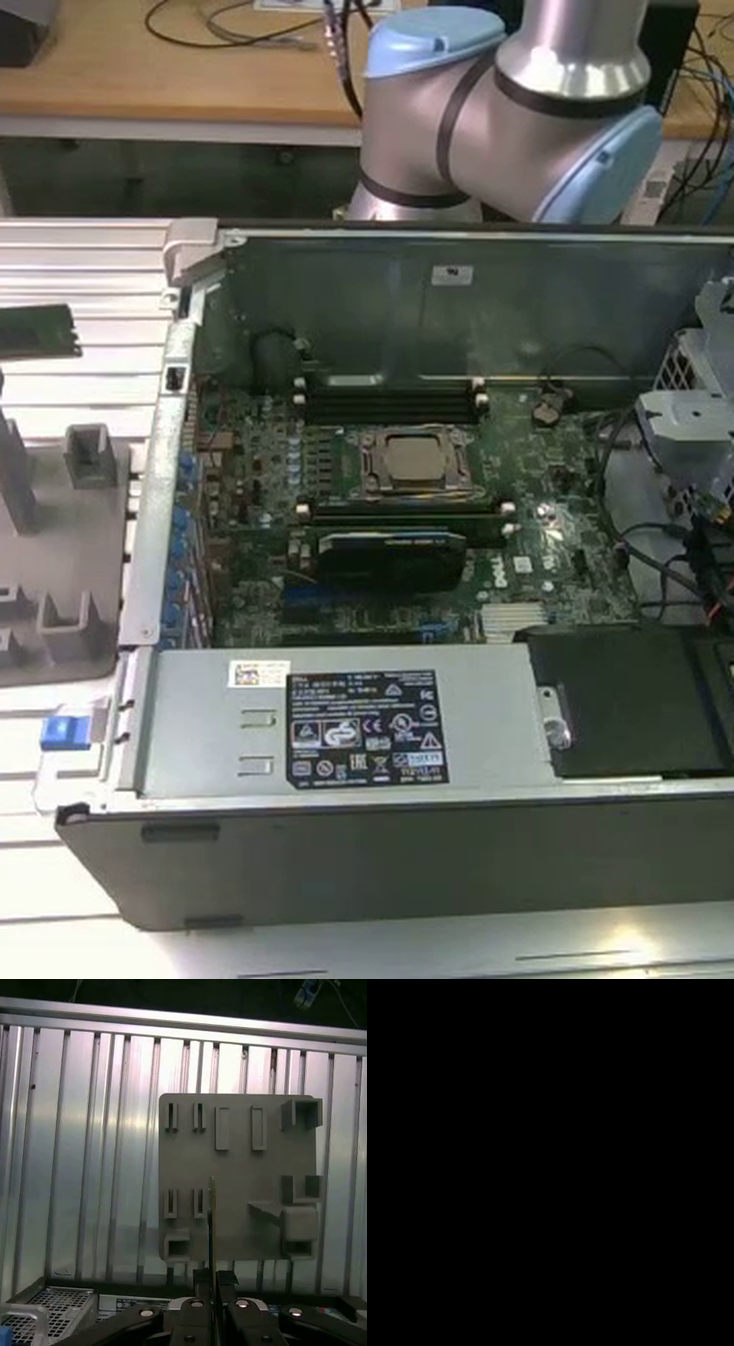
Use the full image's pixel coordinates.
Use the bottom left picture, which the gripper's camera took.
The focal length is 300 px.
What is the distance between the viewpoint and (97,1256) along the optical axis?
39.5 cm

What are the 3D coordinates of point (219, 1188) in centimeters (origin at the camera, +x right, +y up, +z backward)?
(4.7, -3.4, -39.0)

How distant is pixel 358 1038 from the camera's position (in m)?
0.408

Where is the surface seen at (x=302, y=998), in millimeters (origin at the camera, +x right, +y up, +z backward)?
(487, 672, -1222)

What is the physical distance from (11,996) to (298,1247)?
1411 millimetres

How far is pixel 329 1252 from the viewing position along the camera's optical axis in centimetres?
39.7

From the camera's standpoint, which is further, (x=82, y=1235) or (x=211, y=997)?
(x=211, y=997)

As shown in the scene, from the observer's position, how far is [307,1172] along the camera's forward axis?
39.2 cm

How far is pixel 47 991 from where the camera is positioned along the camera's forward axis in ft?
4.021

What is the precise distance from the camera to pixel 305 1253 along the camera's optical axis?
36.0 cm

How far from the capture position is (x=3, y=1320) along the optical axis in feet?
0.937

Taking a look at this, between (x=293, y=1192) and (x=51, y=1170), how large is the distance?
1.002 ft

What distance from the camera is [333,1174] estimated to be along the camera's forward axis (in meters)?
0.402

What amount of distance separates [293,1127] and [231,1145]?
8.6cm

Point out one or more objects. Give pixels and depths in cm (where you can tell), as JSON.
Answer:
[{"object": "ram", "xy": [210, 1216]}, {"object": "plate", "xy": [237, 1163], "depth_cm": 39.2}]

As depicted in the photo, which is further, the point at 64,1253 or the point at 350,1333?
the point at 64,1253

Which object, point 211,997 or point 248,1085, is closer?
point 248,1085

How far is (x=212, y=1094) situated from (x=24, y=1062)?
250 mm
